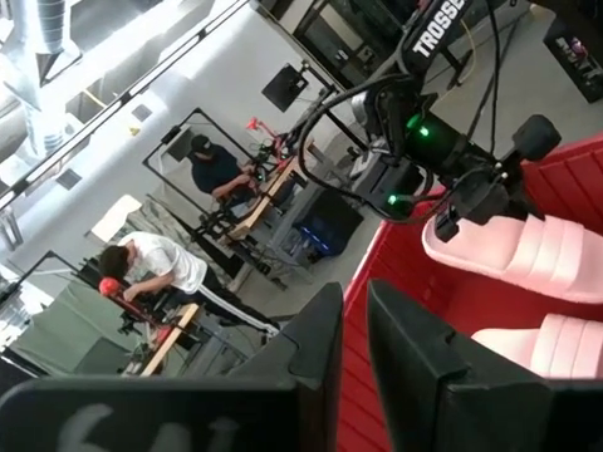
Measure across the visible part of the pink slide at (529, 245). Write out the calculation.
Actual span ≈ 8.7 cm
Edge pixels: (519, 286), (536, 217)
Span in pixels = √((536 − 519)² + (286 − 217)²) = 71 px
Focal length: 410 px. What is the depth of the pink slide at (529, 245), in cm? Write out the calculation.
Distance from the camera = focal length × actual span ÷ span in pixels = 410 × 8.7 ÷ 71 = 50.2 cm
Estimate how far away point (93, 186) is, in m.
4.134
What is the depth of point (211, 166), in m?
3.724
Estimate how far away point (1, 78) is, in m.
3.003
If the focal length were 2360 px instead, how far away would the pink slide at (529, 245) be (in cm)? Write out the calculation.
Distance from the camera = focal length × actual span ÷ span in pixels = 2360 × 8.7 ÷ 71 = 289.2 cm
